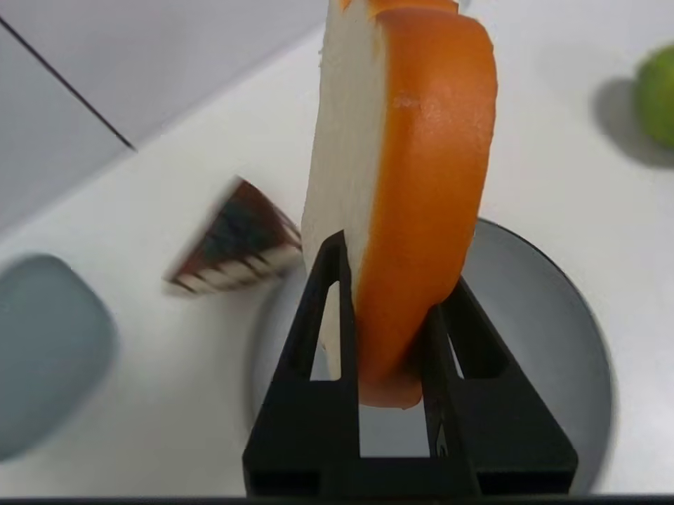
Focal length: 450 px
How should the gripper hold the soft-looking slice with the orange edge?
Gently, without squashing it.

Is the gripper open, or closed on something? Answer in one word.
Closed

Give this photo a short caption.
Gripper holding a slice above a plate

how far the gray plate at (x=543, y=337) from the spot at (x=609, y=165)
~14.2 centimeters

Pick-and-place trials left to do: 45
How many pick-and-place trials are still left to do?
There are 45 pick-and-place trials left to do.

